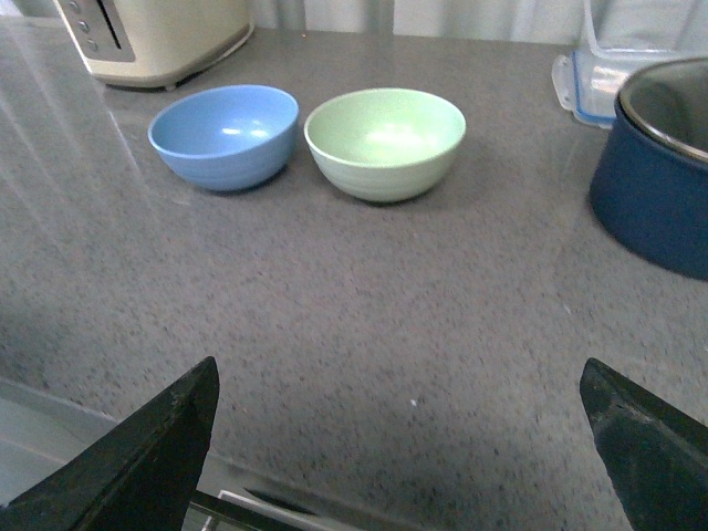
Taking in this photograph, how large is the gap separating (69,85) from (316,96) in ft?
1.20

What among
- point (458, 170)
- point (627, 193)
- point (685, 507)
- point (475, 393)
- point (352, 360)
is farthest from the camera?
point (458, 170)

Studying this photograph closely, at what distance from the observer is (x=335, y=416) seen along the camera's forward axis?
9.63 inches

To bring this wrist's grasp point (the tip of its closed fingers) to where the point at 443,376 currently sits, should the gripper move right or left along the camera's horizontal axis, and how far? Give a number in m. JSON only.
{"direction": "right", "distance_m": 0.044}

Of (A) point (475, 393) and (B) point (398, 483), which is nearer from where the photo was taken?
(B) point (398, 483)

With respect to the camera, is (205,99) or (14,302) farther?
(205,99)

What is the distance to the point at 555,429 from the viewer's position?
0.23 metres

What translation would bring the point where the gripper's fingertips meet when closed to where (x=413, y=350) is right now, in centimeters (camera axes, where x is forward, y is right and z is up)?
(17.2, 2.8, -2.7)

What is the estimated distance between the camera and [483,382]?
0.833ft

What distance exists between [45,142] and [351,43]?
44.2cm

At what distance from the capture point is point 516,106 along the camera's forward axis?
19.56 inches

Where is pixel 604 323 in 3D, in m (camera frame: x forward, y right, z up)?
(0.278, 0.159, -0.034)

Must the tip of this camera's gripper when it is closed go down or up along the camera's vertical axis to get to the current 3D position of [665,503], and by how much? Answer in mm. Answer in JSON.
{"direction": "down", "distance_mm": 18}

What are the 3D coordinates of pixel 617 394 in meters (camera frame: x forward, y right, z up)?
(0.087, 0.052, -0.025)

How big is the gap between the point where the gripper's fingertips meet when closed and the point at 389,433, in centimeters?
15.1

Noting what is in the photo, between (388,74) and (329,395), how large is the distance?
1.549 feet

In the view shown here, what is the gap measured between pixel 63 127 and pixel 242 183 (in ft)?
1.01

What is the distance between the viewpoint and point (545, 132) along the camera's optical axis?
453 mm

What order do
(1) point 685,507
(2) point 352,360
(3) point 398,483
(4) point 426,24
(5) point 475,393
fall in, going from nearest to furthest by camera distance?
(1) point 685,507, (3) point 398,483, (5) point 475,393, (2) point 352,360, (4) point 426,24

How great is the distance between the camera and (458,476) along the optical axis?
21.8 cm

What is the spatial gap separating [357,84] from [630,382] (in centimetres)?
54.7

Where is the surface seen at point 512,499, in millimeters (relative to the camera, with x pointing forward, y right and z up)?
(210, 76, -110)

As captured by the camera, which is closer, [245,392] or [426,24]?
[245,392]

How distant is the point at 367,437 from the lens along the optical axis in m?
0.23

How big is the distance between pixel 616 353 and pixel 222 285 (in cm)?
26.3

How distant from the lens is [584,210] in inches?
14.13

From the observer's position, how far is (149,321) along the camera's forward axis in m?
0.30
